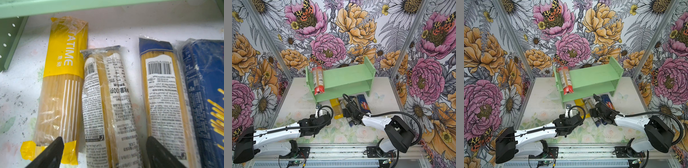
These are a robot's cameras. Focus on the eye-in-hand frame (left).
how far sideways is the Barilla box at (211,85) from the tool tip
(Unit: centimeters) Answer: For the Barilla box at (211,85): 14.4 cm right.
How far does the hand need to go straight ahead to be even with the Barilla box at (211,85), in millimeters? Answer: Around 53 mm to go.
